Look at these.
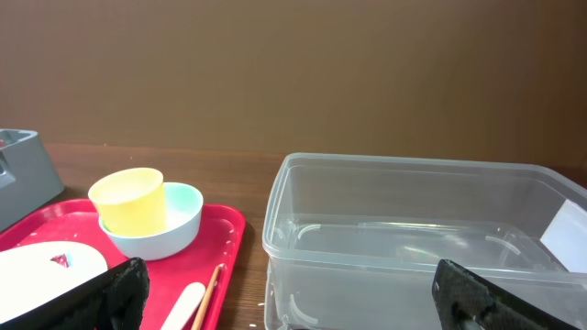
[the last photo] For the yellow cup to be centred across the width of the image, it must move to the right.
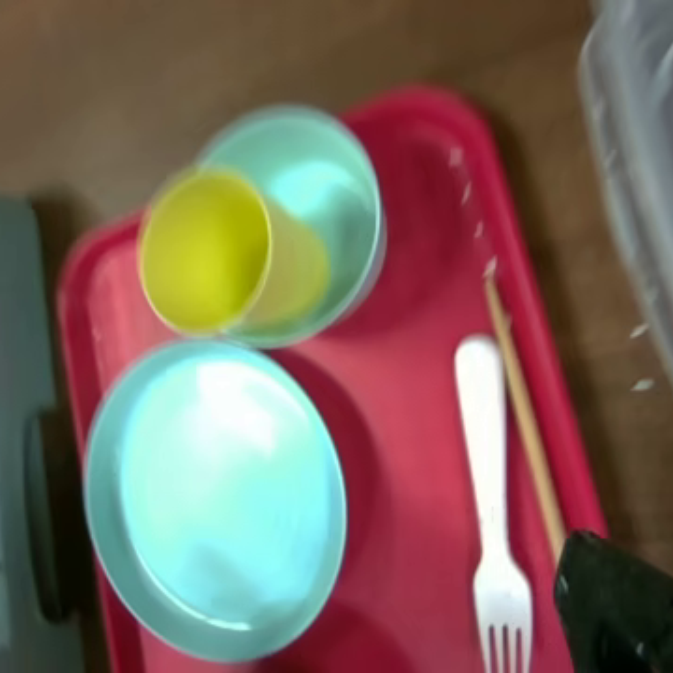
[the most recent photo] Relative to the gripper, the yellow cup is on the left.
